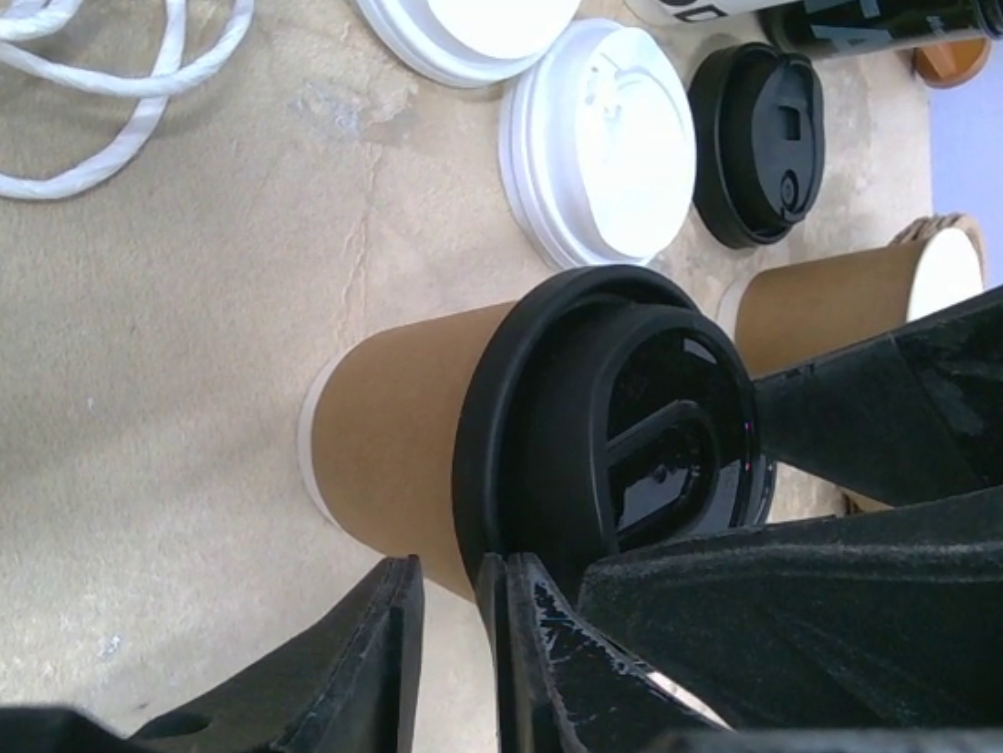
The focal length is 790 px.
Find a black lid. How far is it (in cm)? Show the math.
Pixel: (754, 93)
Opposite edges: (753, 44), (763, 242)
Size in pixels = √((763 − 753)² + (242 − 44)²) = 198 px
True size ≈ 8.5 cm
Depth = focal length × true size / size in pixels = 790 × 8.5 / 198 = 33.9 cm
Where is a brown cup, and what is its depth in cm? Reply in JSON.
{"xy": [383, 402], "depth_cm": 18.4}
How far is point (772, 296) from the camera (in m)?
0.348
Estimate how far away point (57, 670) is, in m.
0.181
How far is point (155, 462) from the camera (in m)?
0.193
